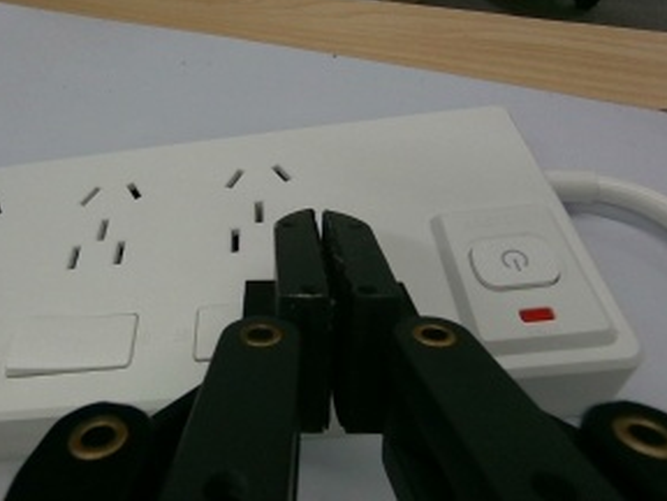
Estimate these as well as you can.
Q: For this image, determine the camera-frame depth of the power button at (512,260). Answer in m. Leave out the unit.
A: 0.112
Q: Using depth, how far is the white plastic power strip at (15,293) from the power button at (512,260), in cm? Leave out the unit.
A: 12.2
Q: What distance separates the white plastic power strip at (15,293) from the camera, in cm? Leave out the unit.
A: 12.9
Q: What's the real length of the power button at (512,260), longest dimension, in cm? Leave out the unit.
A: 1.8
